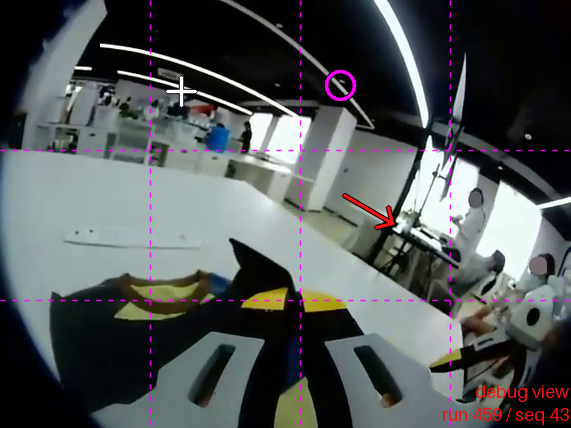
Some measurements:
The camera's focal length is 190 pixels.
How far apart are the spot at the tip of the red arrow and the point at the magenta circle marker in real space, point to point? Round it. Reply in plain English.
From the spot at the tip of the red arrow to the point at the magenta circle marker it is 3.3 metres.

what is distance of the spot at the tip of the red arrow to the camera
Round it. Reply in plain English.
In camera coordinates, the spot at the tip of the red arrow has a depth of 0.7 metres.

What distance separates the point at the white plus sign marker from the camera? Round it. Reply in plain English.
The point at the white plus sign marker appears at a camera distance of 4.7 metres.

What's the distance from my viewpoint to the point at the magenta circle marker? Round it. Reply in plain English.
Measured from the camera, the point at the magenta circle marker is 2.9 metres away.

